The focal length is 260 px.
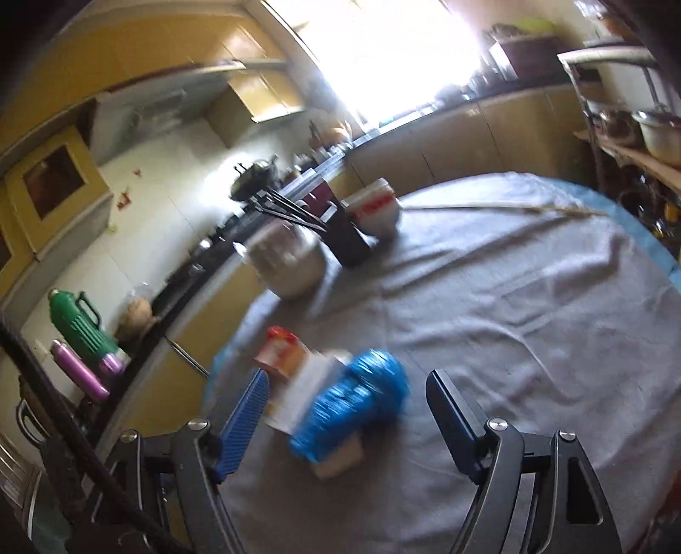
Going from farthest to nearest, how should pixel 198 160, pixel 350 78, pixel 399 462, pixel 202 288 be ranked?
pixel 350 78 → pixel 198 160 → pixel 202 288 → pixel 399 462

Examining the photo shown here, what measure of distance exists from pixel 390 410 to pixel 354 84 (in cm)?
219.7

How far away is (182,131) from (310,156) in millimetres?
923

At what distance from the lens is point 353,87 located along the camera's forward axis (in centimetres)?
153.9

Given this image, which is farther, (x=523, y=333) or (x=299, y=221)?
(x=299, y=221)

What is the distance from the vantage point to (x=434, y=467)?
18.2 cm

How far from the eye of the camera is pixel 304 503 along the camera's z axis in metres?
0.211

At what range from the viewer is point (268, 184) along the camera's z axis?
3.911 feet

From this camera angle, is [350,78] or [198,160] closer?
[198,160]

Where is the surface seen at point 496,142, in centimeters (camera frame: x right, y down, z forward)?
(80.5, -83.6, 103.1)

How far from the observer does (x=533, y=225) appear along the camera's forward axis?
320mm

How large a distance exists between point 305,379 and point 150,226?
1.235 metres

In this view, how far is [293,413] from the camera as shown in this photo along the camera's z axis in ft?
0.807

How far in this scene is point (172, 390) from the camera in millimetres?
539

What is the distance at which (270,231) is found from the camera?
518 millimetres

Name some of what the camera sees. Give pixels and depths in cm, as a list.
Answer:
- blue bag [355, 402]: 21.2 cm
- carton [283, 352]: 29.9 cm
- long thin stick [502, 207]: 40.0 cm

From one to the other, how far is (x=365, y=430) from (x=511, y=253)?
299 millimetres

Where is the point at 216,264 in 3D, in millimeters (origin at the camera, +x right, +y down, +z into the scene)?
(-382, -110, 713)
